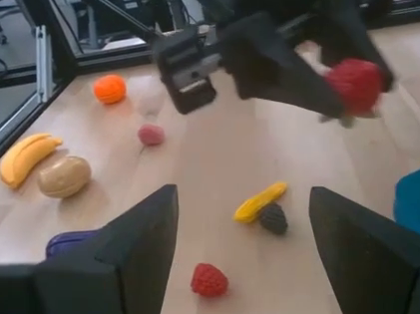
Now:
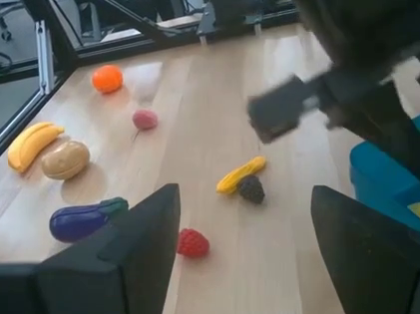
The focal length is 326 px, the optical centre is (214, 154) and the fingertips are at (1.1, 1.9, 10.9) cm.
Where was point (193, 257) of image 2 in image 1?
[211, 297]
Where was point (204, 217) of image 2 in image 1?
[221, 250]
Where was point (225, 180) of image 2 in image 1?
[244, 208]
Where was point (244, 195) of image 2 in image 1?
[265, 225]
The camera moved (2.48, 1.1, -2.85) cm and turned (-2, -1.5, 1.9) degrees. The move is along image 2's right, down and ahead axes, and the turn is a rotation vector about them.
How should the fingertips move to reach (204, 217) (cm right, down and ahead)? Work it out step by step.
Same point in image 1: (221, 250)
Lens distortion: small
With the camera's turn undone = (221, 250) rotated by (2, 1.5, -1.9) degrees = (232, 237)
Parallax in x = 232 − 204 = 28 px
Pixels from centre = 232 − 214 = 18 px
Depth = (focal length × move right − pixels from centre × move ahead) ÷ parallax = (326 × 2.48 − 18 × (-2.85)) ÷ 28 = (808.48 − (-51.3)) ÷ 28 = 859.78 ÷ 28 = 30.7 cm
Right of the camera = (x − centre x) × depth ÷ focal length = (204 − 214) × 30.7 ÷ 326 = -0.9 cm
Down from the camera = (y − centre y) × depth ÷ focal length = (217 − 154) × 30.7 ÷ 326 = 5.9 cm
From the fingertips = (right, down, depth) − fingertips = (-0.9, 5.9, 30.7) − (1.1, 1.9, 10.9) = (-2.0, 4.0, 19.8) cm
Between the fingers? no
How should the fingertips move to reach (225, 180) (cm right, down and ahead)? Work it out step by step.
Same point in image 1: (244, 208)
Lens distortion: small
With the camera's turn undone = (244, 208) rotated by (2, 1.5, -1.9) degrees = (254, 195)
Parallax in x = 254 − 225 = 29 px
Pixels from centre = 254 − 214 = 40 px
Depth = (focal length × move right − pixels from centre × move ahead) ÷ parallax = (326 × 2.48 − 40 × (-2.85)) ÷ 29 = (808.48 − (-114)) ÷ 29 = 922.48 ÷ 29 = 31.8 cm
Right of the camera = (x − centre x) × depth ÷ focal length = (225 − 214) × 31.8 ÷ 326 = 1.1 cm
Down from the camera = (y − centre y) × depth ÷ focal length = (180 − 154) × 31.8 ÷ 326 = 2.5 cm
From the fingertips = (right, down, depth) − fingertips = (1.1, 2.5, 31.8) − (1.1, 1.9, 10.9) = (0.0, 0.6, 20.9) cm
Between the fingers? no
